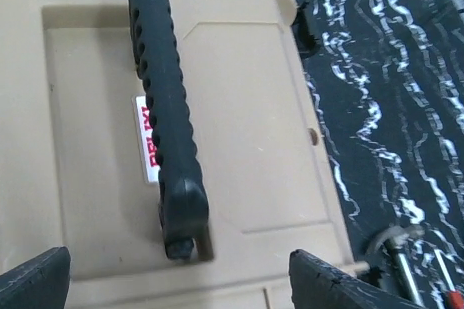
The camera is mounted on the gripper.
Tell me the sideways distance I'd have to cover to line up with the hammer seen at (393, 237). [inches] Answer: 10.3 inches to the right.
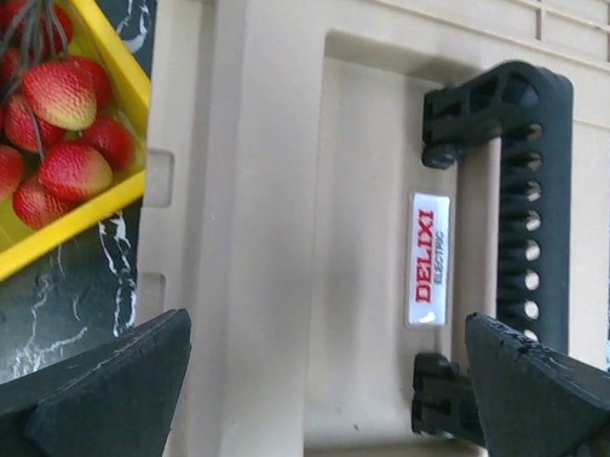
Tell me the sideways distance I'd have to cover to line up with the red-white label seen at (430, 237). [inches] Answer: 1.8 inches to the right.
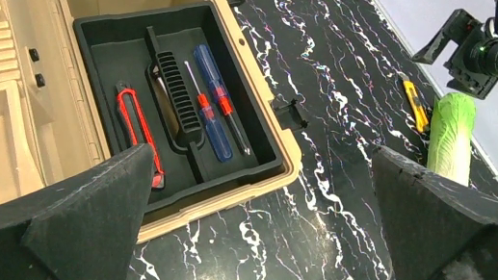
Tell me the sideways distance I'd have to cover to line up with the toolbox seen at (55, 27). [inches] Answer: 10.5 inches to the left.
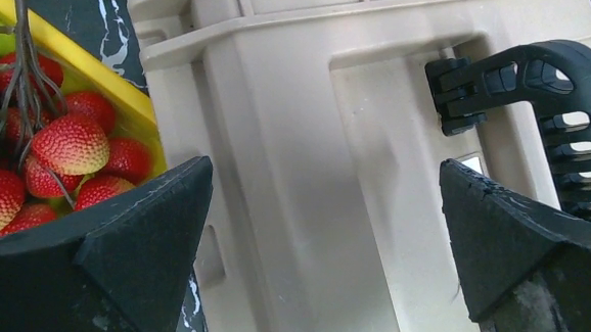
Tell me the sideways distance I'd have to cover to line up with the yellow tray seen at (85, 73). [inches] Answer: 6.2 inches to the left.
